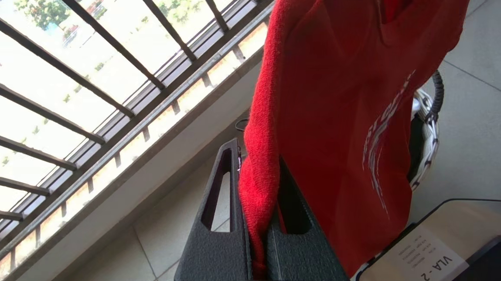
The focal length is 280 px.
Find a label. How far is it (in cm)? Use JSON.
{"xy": [430, 264], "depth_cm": 52.6}
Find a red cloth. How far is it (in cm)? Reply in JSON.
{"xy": [349, 63], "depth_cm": 12.3}
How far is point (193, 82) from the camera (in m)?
0.887
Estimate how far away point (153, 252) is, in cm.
107.5
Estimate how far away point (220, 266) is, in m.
0.071
